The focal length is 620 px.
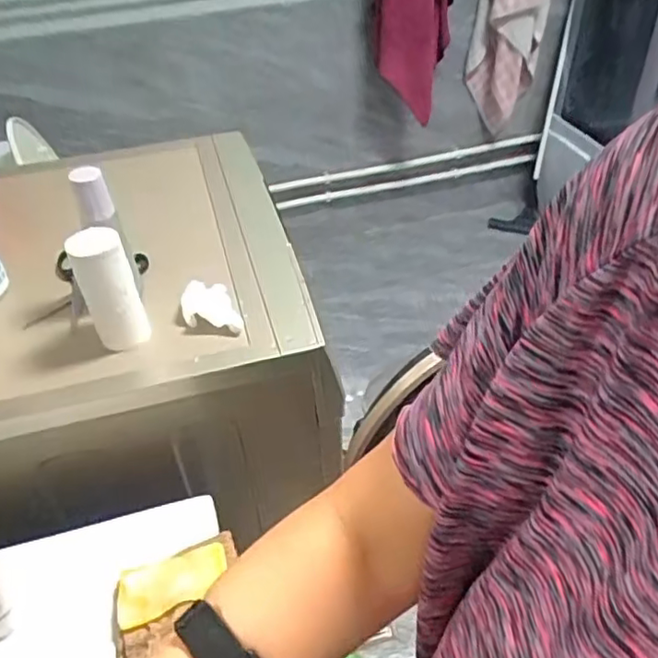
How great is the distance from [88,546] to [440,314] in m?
1.469

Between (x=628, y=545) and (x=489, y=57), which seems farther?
(x=489, y=57)

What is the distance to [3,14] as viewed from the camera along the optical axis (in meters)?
1.194

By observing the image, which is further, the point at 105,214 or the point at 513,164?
the point at 513,164

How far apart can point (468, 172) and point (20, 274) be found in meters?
1.465

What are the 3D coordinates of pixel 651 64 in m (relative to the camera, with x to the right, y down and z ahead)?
(0.924, -0.760, 1.785)

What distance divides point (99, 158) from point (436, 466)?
811mm

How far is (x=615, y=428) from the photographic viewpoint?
0.240 metres

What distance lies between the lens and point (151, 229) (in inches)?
42.95

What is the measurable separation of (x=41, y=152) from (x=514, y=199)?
1.548 metres

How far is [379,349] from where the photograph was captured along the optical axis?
6.303 feet

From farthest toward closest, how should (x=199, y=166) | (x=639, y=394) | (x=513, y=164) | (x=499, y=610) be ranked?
(x=513, y=164), (x=199, y=166), (x=499, y=610), (x=639, y=394)

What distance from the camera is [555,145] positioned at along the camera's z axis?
2242mm

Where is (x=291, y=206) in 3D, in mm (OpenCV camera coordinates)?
(-115, -375, 1911)

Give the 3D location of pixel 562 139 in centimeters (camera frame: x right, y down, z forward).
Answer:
(84.7, -68.6, 225.4)

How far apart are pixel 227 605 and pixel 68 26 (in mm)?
1258

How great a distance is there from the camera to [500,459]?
0.280m

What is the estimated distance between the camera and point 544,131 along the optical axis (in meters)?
2.202

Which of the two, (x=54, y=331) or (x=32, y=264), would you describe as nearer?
(x=54, y=331)

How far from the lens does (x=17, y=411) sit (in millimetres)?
645

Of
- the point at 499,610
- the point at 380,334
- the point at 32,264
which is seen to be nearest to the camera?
the point at 499,610

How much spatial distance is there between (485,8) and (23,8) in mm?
1364

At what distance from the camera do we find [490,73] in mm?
2060
